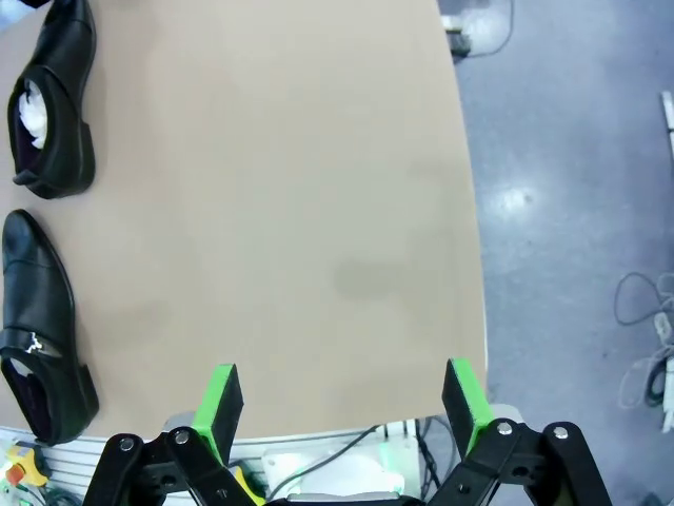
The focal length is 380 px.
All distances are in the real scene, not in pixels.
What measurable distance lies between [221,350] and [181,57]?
0.312 meters

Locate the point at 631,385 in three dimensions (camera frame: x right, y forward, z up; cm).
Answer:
(138.3, 135.7, -58.7)

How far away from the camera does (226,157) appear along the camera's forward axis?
356mm

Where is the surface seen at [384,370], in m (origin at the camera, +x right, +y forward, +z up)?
(0.050, 0.388, -0.115)

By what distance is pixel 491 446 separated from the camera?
0.084 meters

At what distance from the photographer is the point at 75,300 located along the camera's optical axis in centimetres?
37.2

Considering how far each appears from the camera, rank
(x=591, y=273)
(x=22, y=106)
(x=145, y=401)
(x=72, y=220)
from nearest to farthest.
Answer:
(x=22, y=106) → (x=72, y=220) → (x=145, y=401) → (x=591, y=273)

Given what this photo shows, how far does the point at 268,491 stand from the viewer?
21.24 inches

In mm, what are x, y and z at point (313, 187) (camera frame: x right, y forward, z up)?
(-23, 361, 70)

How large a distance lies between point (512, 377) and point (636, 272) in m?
0.726

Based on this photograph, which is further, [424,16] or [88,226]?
[88,226]

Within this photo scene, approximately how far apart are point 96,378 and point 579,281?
1530mm

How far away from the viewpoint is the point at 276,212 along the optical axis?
36.4cm

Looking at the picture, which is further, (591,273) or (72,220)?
(591,273)

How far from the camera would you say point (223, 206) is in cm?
36.2

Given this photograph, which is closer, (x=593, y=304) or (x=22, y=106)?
(x=22, y=106)

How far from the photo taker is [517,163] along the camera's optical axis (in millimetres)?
1233

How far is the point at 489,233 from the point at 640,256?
2.545ft

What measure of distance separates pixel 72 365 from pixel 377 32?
1.603ft

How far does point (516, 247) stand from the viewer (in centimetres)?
127.1

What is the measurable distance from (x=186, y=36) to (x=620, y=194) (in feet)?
5.244

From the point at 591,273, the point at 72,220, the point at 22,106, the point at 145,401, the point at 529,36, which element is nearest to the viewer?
the point at 22,106

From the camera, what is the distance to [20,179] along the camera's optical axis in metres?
0.264
